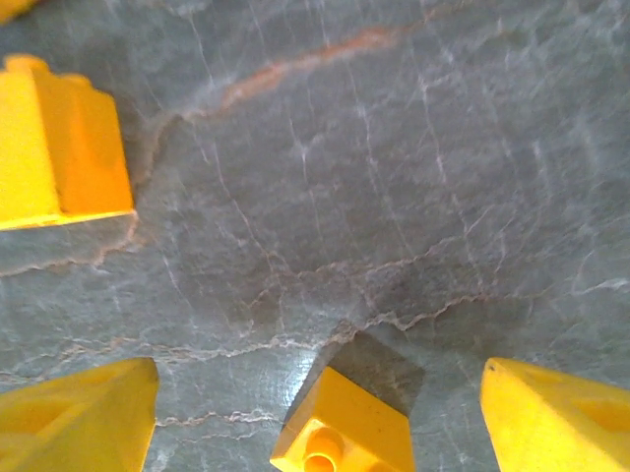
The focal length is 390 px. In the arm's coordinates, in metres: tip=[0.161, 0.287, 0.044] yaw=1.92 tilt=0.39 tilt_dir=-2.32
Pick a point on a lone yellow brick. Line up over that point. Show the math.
Lone yellow brick: pixel (345, 431)
Spot straight below the gripper: (338, 332)
Error right in the picture ≈ 0.005 m
Error up in the picture ≈ -0.019 m
Picture right, in the arm's axes = (cos(yaw), sin(yaw)) = (cos(1.92), sin(1.92)) = (-0.342, 0.940)
Picture up, in the arm's axes = (-sin(yaw), cos(yaw)) = (-0.940, -0.342)
Move = error right × picture right + error up × picture up = 0.005 × (-0.342, 0.940) + (-0.019) × (-0.940, -0.342) = (0.016, 0.011) m
Target = tip + move = (0.161, 0.287) + (0.016, 0.011) = (0.177, 0.298) m
Length of the move = √(0.016² + 0.011²) = 0.019 m
Lined up before the move (within 0.02 m)? 0.019 < 0.02, so yes
